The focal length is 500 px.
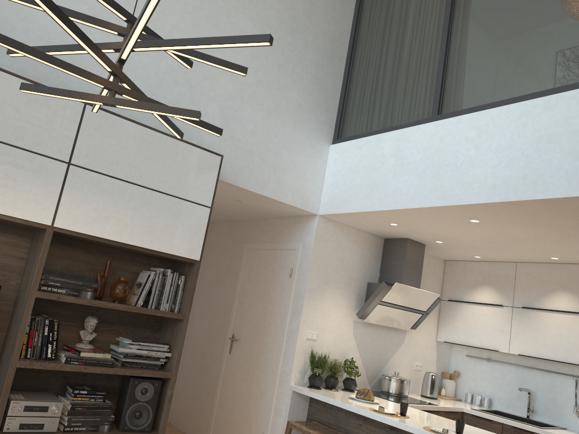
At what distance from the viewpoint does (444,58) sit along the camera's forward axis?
4058 millimetres

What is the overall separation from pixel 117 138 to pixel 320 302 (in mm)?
2411

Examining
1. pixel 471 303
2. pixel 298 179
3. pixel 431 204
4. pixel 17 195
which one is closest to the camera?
pixel 17 195

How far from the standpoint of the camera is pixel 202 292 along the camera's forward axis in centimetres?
600

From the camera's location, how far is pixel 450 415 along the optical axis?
16.1 feet

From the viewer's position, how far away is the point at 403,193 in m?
3.98

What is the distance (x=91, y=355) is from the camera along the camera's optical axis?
3.10 m

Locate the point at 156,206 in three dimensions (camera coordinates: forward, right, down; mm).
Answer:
(3342, -888, -70)

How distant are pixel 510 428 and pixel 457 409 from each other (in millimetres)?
495

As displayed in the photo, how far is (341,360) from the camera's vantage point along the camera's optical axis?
482 cm

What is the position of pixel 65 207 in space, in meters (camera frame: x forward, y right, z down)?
(2.98, -1.33, -0.06)

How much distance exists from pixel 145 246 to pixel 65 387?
3.43 feet

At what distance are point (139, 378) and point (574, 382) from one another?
13.4 feet

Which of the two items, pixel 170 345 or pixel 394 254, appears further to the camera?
pixel 394 254

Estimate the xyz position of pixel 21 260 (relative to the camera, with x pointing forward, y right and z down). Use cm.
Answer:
(312, -167, 27)

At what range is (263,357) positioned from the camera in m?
4.79

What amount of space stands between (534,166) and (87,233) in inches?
111

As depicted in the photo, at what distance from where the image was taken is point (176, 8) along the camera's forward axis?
389cm

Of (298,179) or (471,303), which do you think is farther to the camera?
(471,303)

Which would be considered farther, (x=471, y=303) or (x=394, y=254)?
(x=471, y=303)

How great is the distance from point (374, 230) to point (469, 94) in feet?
5.53

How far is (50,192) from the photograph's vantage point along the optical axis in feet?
9.62

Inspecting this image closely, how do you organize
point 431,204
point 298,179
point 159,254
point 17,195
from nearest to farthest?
point 17,195
point 159,254
point 431,204
point 298,179
